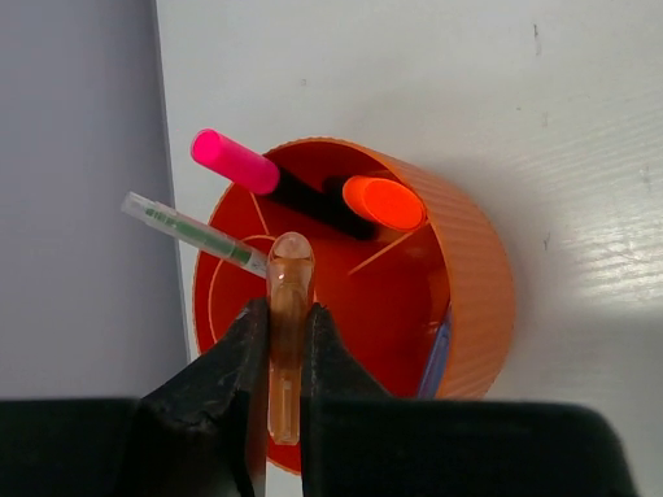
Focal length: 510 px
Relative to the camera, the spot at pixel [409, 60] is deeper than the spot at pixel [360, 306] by 9.5 cm.
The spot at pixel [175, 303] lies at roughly 47.6 cm from the camera.
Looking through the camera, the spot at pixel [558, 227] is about 25.0 cm away.
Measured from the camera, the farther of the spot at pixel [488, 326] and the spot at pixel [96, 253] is the spot at pixel [96, 253].
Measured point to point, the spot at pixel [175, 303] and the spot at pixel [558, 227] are 34.7 cm apart.
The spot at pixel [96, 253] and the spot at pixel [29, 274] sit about 5.9 cm from each other.
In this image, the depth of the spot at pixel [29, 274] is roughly 38.3 cm.
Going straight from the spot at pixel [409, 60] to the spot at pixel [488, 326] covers 17.3 cm.
